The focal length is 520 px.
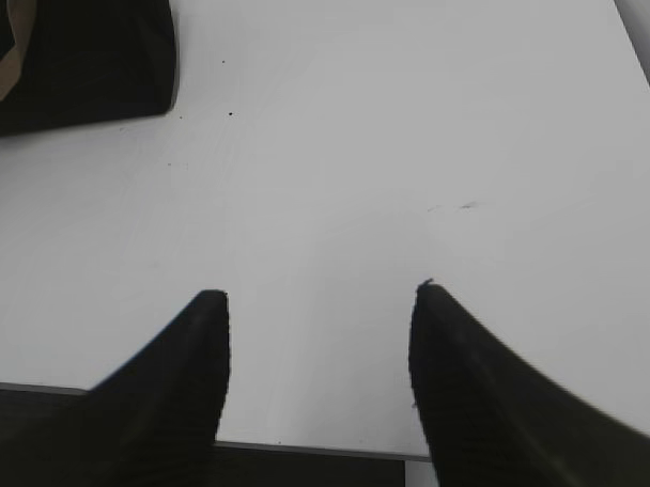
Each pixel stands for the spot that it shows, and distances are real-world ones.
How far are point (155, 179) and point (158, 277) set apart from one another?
0.280ft

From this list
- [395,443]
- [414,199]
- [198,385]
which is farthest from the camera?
[414,199]

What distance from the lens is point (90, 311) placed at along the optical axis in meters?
0.37

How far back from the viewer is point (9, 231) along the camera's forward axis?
0.40 meters

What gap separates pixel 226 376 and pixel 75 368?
0.28 metres

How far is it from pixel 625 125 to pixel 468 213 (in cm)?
16.6

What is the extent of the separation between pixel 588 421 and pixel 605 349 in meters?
0.32

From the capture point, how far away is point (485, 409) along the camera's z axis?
0.251 ft

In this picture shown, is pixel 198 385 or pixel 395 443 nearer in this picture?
pixel 198 385

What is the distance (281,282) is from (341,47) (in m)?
0.24

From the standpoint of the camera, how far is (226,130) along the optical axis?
44.0cm

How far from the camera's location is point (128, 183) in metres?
0.42

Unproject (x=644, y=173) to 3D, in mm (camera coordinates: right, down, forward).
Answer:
(253, -56, 417)

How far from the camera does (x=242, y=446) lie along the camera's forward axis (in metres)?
0.33

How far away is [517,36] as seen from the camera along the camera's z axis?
0.49 meters

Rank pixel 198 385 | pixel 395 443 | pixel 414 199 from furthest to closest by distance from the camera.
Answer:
pixel 414 199 → pixel 395 443 → pixel 198 385

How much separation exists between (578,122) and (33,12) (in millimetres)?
432

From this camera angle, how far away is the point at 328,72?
0.47 metres

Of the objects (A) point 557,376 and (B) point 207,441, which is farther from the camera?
(A) point 557,376

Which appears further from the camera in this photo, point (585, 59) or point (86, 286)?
point (585, 59)

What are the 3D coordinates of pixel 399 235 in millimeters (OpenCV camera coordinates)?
(56, -6, 393)

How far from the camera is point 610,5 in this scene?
1.674 ft

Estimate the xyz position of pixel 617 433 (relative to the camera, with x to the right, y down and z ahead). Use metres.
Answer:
(0.037, 0.024, 0.068)
